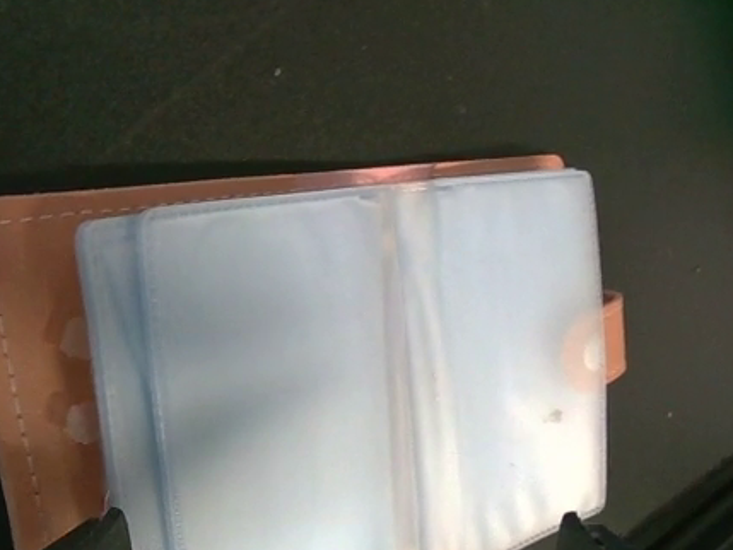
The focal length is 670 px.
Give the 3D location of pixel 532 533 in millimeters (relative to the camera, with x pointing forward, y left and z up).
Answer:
(173, -43, -68)

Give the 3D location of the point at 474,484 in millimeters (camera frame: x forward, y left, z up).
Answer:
(159, -26, -50)

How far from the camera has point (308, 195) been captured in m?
0.121

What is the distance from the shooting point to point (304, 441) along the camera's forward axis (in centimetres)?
12.2

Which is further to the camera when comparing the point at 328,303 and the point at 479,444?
the point at 479,444

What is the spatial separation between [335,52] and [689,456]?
23.4 cm

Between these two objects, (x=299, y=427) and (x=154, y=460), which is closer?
(x=154, y=460)

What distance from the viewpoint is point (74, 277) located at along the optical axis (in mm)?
96

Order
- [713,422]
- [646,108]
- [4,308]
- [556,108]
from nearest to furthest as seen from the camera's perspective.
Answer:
1. [4,308]
2. [556,108]
3. [646,108]
4. [713,422]

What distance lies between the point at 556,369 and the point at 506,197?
4.7 centimetres

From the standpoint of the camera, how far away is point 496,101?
177mm

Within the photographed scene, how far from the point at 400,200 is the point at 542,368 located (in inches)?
2.43

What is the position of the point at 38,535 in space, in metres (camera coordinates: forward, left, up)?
(0.093, 0.048, -0.038)

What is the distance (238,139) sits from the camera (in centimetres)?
12.3

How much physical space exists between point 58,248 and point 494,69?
0.398 feet

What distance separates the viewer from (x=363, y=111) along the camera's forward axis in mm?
144

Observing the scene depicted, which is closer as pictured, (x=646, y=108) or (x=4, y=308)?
(x=4, y=308)

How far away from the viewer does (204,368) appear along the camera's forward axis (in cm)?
10.6

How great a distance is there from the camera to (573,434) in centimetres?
17.9

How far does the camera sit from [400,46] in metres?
0.152

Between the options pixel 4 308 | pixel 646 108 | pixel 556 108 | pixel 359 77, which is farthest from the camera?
pixel 646 108

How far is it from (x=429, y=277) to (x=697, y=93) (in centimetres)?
17.8

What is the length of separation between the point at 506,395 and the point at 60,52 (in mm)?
119
